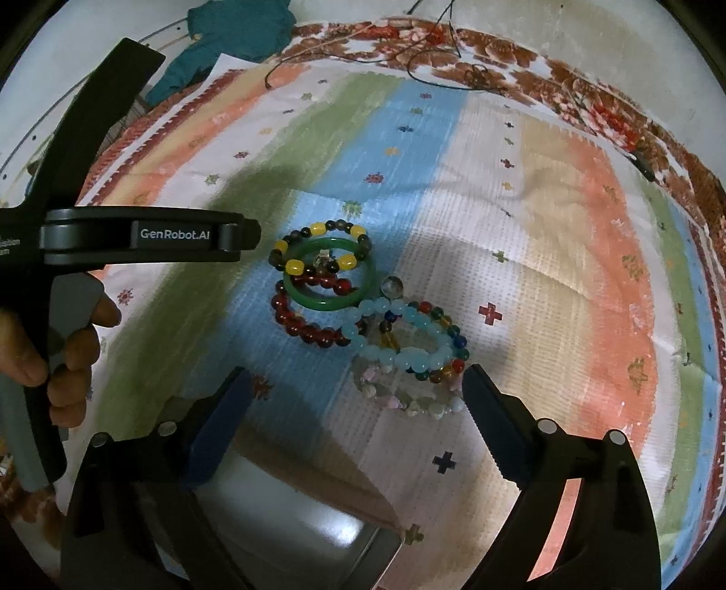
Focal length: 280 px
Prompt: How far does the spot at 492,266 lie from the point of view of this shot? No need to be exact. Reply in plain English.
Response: Looks like 0.22 m.

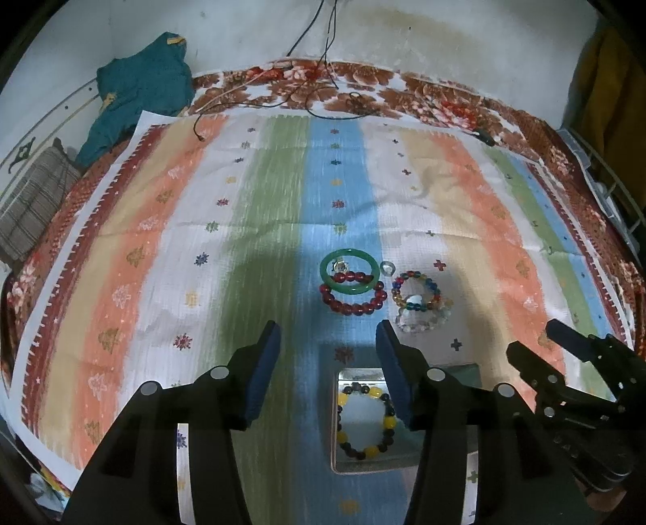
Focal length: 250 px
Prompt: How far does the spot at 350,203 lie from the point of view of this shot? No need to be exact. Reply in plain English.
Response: Looks like 0.38 m.

